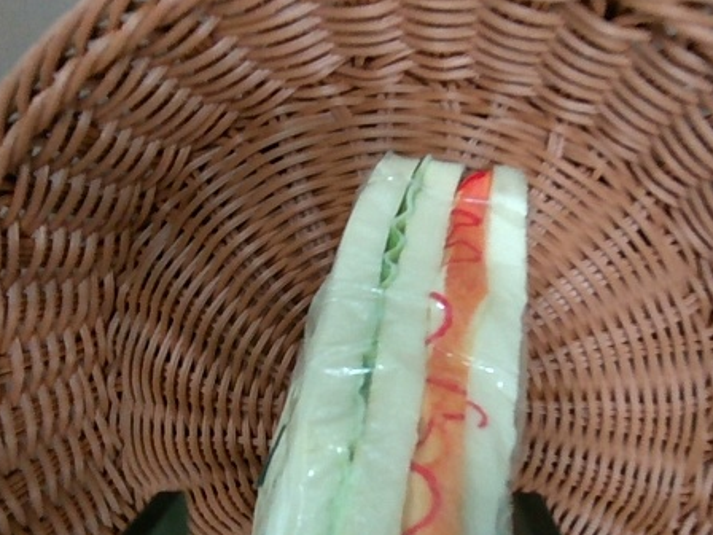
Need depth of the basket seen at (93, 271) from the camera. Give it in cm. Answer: 21.4 centimetres
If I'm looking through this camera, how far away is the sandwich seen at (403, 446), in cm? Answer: 12.8 centimetres
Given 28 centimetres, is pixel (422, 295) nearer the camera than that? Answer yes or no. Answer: Yes
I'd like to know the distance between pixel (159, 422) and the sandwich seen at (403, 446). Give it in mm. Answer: 128 millimetres
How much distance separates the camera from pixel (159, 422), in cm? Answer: 22.5 centimetres
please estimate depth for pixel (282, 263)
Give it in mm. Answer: 215 millimetres
